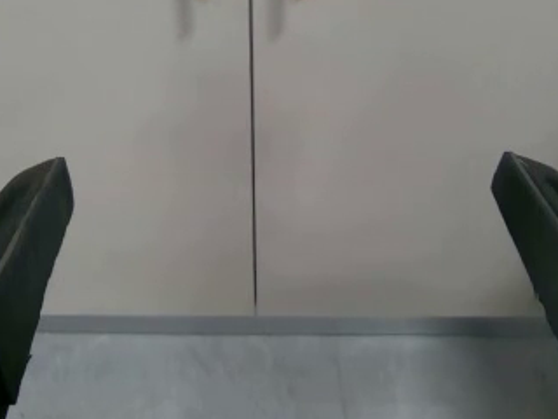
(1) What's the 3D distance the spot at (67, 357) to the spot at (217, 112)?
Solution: Approximately 49.1 centimeters.
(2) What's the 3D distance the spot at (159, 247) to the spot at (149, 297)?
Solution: Approximately 9.6 centimeters.
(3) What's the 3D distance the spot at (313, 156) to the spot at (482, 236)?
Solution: Approximately 23.9 centimeters.
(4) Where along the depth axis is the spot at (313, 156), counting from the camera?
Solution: 60.9 centimeters.
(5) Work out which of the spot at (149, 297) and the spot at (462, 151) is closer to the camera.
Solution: The spot at (462, 151) is the nearer one.
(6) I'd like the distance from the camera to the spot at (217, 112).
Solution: The camera is 56.9 centimeters from the spot at (217, 112).
